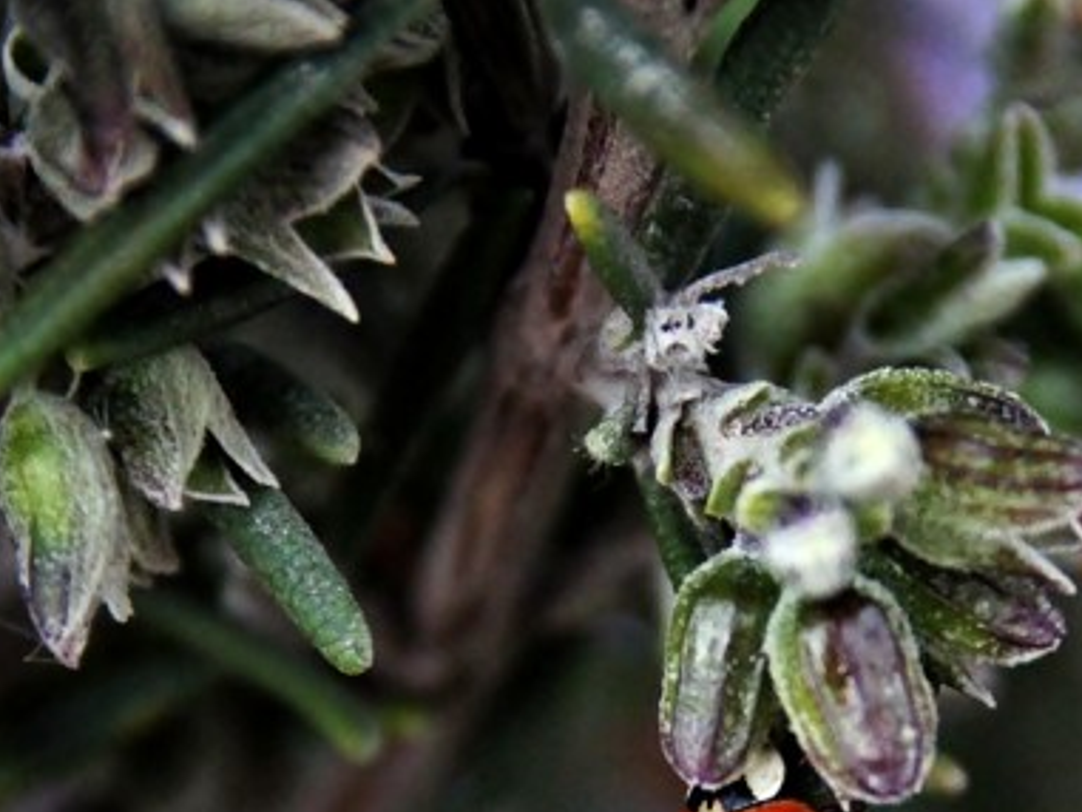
How wide does the cluster of buds at (844, 555) measure, in millimetres? Reply in plain English.
The cluster of buds at (844, 555): about 12 mm.
what depth is the cluster of buds at (844, 555) at
(in millimetres) Reply in plain English.
92 mm from the camera.
What's the spatial distance between the green flower bud at (61, 518) and the cluster of buds at (844, 555), in millimetres? Reply in plain English.
~21 mm
